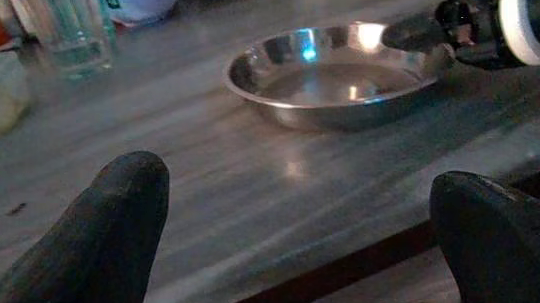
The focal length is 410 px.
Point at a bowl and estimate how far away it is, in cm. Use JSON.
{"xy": [333, 77], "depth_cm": 30.4}
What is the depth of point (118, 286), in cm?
7.0
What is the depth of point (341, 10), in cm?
47.0
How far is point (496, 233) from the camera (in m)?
0.07
